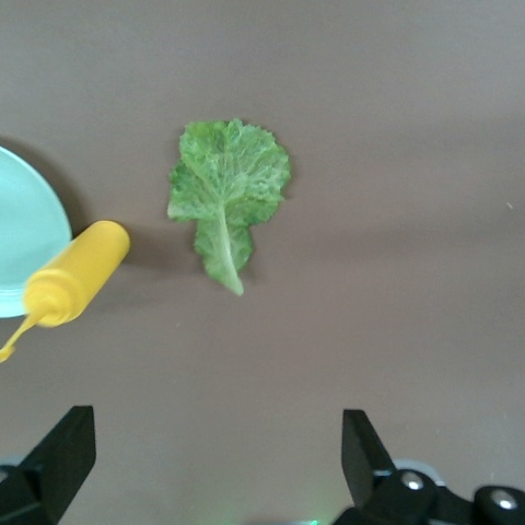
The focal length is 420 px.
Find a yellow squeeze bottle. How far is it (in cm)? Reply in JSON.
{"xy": [58, 292], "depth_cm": 31.9}
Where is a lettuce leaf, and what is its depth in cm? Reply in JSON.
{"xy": [229, 177], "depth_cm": 41.1}
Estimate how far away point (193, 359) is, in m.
0.519
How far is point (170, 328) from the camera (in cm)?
50.2
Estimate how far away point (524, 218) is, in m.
0.436
